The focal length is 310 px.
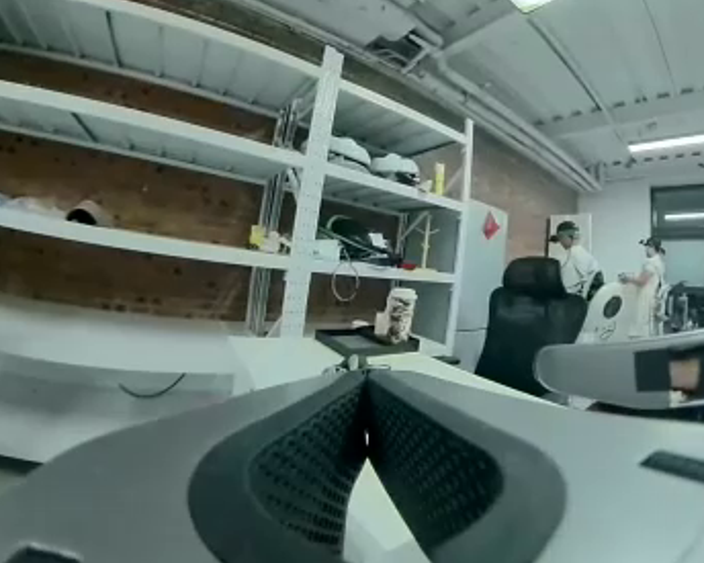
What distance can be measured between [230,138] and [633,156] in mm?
5184

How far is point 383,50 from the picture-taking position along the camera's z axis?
1.911m

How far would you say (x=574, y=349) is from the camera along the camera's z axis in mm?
146

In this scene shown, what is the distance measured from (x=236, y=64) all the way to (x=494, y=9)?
1.715 m

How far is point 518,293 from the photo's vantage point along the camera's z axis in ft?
4.776

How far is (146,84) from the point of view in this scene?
1295 mm

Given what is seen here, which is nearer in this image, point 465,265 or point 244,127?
point 244,127

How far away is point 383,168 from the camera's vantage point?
1.559 meters

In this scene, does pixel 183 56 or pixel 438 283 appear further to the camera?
pixel 438 283

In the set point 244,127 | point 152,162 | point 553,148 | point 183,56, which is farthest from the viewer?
point 553,148

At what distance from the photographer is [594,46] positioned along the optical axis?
1595 millimetres

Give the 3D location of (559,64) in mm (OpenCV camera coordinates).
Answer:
(1821, -1804, 1941)

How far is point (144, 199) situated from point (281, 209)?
30.66 inches

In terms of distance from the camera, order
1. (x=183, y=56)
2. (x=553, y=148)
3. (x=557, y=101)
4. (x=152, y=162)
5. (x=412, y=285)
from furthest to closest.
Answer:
1. (x=553, y=148)
2. (x=557, y=101)
3. (x=412, y=285)
4. (x=152, y=162)
5. (x=183, y=56)

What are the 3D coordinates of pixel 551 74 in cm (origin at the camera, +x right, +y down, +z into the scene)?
(184.3, -181.5, 211.1)

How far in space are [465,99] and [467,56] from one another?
1.429 feet

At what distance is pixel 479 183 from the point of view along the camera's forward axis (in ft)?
9.335

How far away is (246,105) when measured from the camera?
61.07 inches

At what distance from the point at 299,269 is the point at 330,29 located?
1.669m

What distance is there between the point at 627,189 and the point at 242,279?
5353mm

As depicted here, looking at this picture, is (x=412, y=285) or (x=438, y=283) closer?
(x=438, y=283)

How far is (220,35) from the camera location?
2.986ft

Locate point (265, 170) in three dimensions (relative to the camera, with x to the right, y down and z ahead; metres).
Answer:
(-0.443, -0.546, 1.459)
